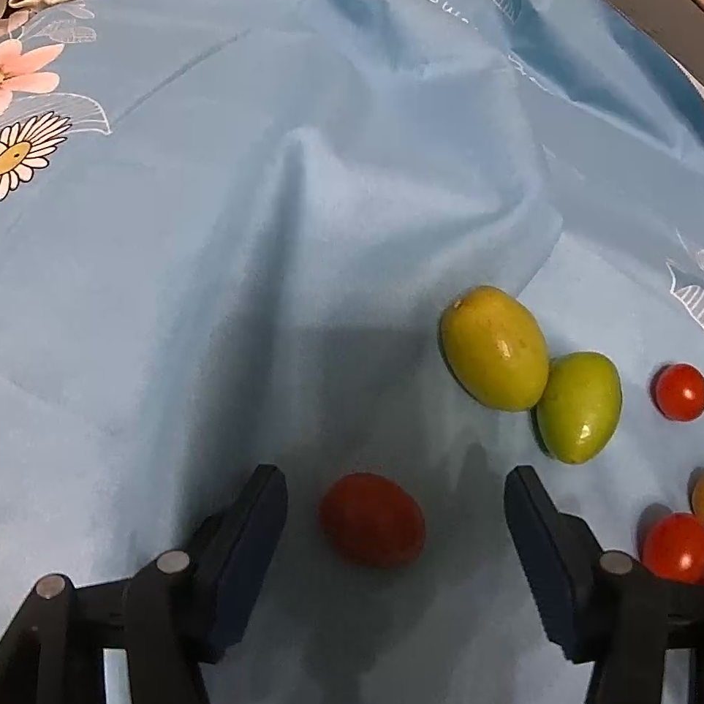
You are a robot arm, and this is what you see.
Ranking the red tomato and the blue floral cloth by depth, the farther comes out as the blue floral cloth.
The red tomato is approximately thirty millimetres in width.
